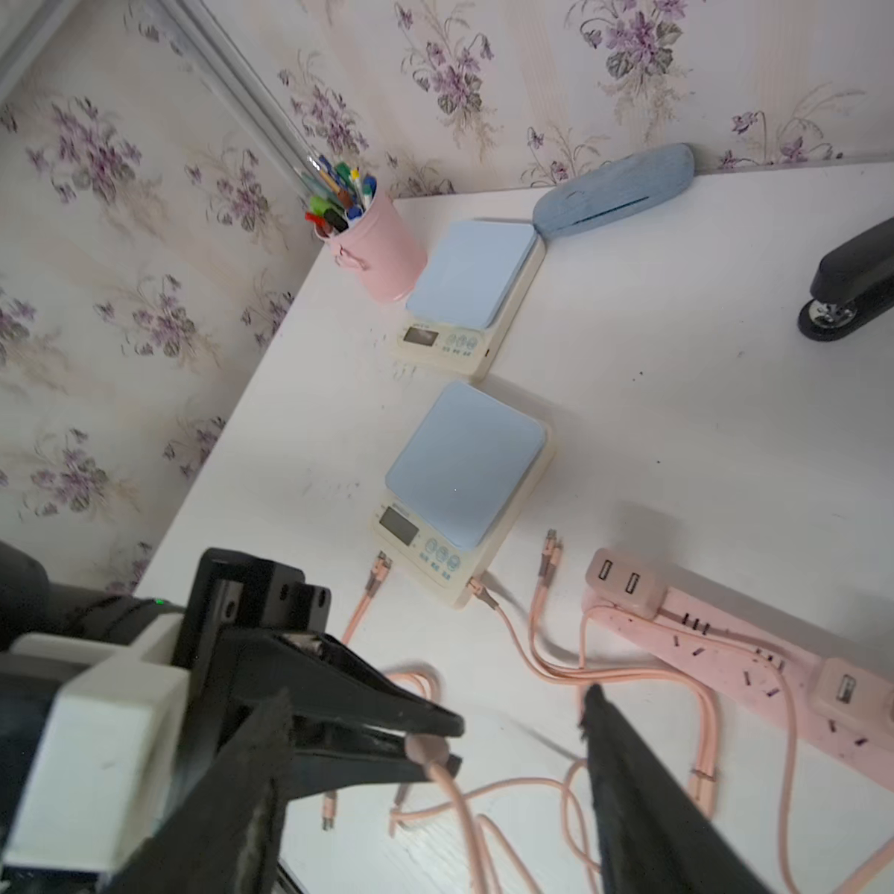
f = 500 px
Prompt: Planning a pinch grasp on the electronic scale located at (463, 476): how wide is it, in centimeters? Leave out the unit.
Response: 13.0

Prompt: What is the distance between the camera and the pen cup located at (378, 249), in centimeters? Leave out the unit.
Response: 59.7

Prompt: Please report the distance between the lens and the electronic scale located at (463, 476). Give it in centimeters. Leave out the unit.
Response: 45.4

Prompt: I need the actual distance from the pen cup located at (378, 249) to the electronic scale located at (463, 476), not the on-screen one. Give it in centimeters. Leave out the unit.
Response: 29.6

